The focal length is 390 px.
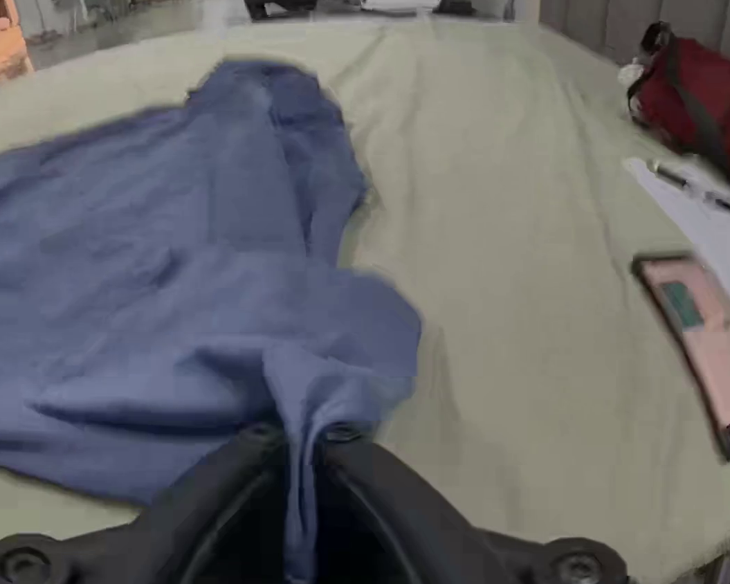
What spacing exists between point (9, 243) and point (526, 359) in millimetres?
410

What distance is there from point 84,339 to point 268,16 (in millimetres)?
3855

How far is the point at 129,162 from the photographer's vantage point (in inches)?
12.93

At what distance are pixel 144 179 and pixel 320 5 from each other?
4050 mm

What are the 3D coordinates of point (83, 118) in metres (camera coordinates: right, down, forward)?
(-0.424, -0.257, 0.448)

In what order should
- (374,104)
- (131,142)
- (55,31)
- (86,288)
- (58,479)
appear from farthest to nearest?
(55,31), (374,104), (131,142), (86,288), (58,479)

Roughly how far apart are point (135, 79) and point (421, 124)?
0.55 m

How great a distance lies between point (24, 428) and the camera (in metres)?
0.15

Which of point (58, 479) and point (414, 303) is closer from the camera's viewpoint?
point (58, 479)

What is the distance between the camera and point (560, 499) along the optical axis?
16.6 centimetres

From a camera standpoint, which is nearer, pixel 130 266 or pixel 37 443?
pixel 37 443

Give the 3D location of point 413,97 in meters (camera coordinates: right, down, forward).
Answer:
(0.067, -0.242, 0.453)

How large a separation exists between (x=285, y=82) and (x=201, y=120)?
0.10 meters

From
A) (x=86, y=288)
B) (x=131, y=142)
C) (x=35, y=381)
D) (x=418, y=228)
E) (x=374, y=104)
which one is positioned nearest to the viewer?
(x=35, y=381)

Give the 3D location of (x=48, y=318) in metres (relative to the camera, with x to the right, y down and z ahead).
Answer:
(-0.206, 0.024, 0.202)

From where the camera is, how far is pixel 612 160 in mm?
367

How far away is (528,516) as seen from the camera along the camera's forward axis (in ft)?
0.53

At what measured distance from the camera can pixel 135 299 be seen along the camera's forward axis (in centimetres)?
21.3

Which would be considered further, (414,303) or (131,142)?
(131,142)

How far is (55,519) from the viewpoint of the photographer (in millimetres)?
137

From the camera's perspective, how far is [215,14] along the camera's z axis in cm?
371.1

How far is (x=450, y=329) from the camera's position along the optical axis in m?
0.23

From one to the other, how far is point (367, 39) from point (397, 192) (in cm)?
54.9
